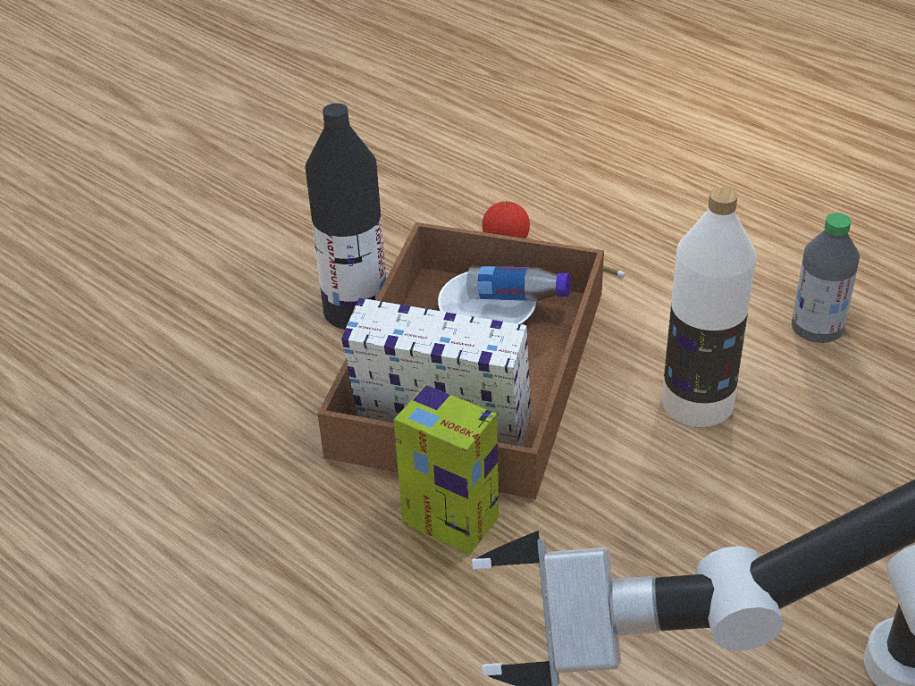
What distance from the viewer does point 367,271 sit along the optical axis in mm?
1715

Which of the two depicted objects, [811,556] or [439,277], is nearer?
[811,556]

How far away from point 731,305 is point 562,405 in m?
0.251

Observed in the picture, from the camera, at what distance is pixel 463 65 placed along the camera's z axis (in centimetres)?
227.3

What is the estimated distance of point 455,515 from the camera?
1.455 meters

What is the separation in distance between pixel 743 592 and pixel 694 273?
435 mm

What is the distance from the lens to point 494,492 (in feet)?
4.869

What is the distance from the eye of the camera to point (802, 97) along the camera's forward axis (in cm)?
216.6

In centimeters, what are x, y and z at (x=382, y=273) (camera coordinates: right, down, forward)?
(-9.7, -9.0, 174.6)

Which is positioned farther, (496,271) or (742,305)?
(496,271)

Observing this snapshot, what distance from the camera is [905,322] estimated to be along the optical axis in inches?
68.93

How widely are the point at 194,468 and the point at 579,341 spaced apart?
0.496 meters

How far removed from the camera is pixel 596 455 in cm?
159.1

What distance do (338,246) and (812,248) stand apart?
590 mm

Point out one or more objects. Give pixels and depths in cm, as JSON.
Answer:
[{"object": "box", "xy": [448, 467], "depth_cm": 140.8}]

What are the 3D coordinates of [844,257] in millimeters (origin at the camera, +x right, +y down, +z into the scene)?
(475, -105, 1646)

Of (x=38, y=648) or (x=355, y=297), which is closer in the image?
(x=38, y=648)

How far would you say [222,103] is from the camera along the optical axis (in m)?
2.206
